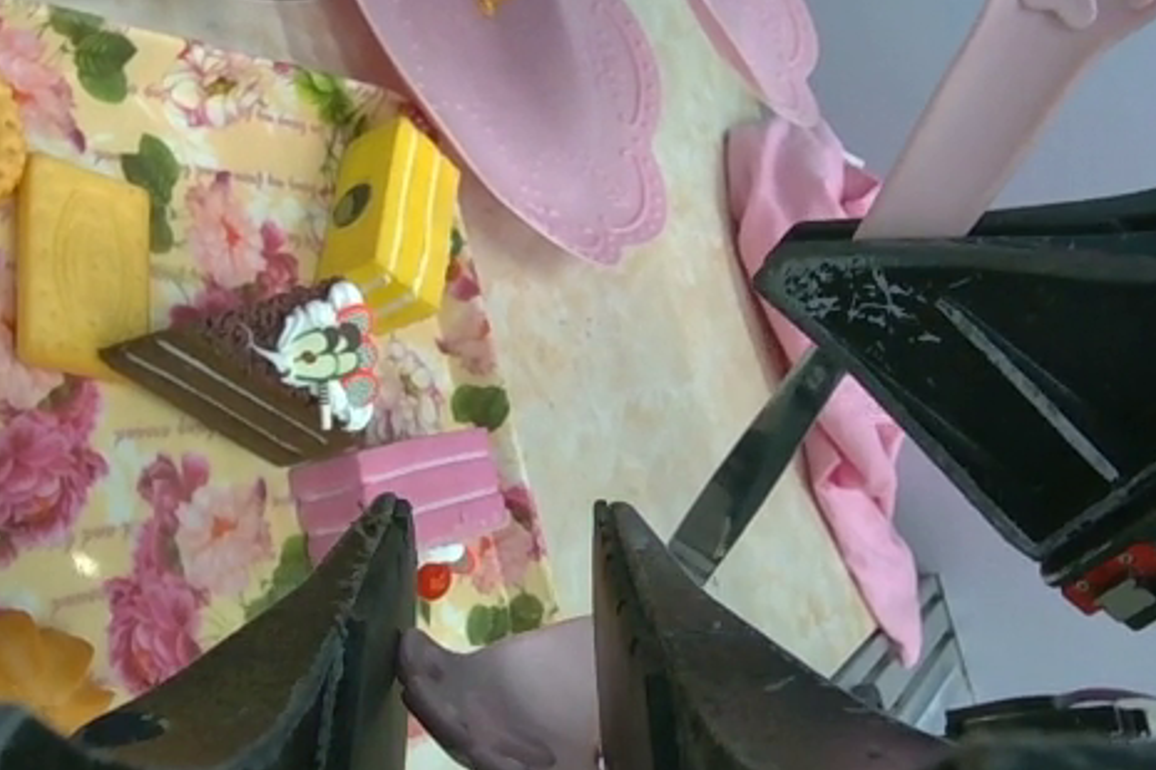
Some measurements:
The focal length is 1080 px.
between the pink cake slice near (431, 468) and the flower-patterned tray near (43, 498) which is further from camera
The pink cake slice
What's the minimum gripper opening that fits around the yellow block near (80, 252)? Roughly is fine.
3 cm
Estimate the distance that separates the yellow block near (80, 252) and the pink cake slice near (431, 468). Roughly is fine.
12 cm
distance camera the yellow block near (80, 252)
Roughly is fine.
27 cm
